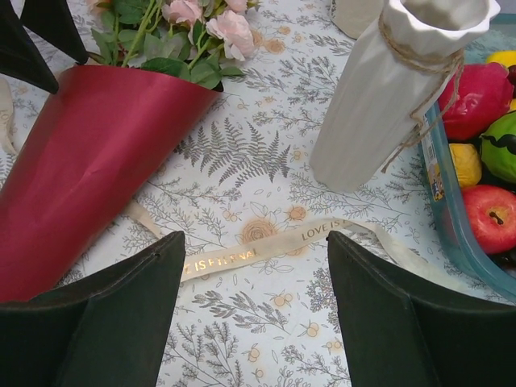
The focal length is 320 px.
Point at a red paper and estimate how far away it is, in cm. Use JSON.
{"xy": [114, 122], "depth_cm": 32.6}
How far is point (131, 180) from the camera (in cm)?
34.7
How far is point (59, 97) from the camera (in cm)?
33.8
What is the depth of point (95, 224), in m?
0.337
